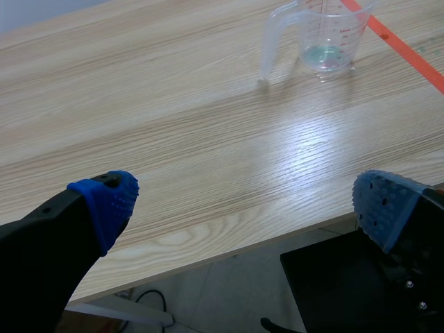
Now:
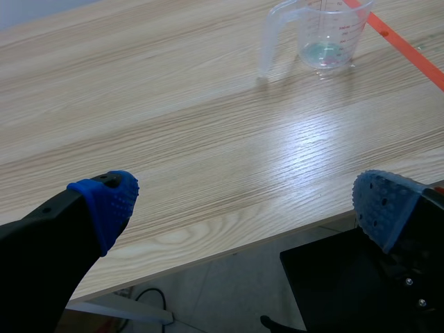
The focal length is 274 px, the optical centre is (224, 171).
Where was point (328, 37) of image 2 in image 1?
[329, 39]
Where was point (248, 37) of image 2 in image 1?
[248, 40]
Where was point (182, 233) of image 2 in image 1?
[182, 234]
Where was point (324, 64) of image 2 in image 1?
[324, 66]
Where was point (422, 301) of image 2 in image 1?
[423, 304]
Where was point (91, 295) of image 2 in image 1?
[92, 296]
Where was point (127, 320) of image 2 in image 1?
[127, 322]
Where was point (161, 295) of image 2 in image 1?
[162, 296]
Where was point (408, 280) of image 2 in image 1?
[409, 283]
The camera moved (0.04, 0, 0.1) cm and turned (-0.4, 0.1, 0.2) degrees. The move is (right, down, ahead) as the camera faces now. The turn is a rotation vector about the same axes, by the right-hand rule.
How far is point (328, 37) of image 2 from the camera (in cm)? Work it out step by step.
In image 1: (329, 39)
Lens distortion: small
Without the rotation = (329, 39) rotated by (0.4, -0.1, -0.2) degrees = (328, 36)
Parallax in y = 36 - 37 = -1 px, too small to triangulate
Estimated depth ~ 31.8 cm
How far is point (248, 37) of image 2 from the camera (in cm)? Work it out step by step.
In image 1: (248, 40)
Lens distortion: small
Without the rotation = (248, 40) rotated by (0.4, -0.1, -0.2) degrees = (247, 38)
Parallax in x = 247 - 248 = -1 px, too small to triangulate
Estimated depth ~ 43.1 cm
